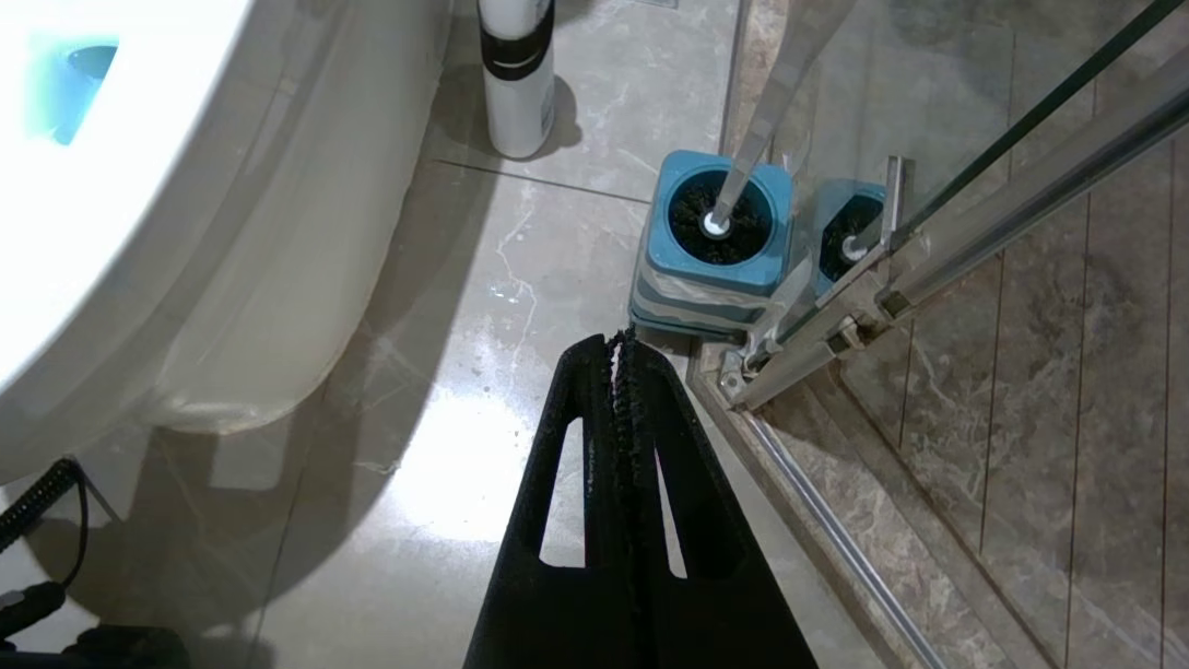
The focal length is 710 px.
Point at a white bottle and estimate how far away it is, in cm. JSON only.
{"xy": [507, 78], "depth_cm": 57.8}
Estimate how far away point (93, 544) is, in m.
0.636
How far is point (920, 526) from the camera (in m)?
0.590
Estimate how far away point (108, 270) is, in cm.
27.2
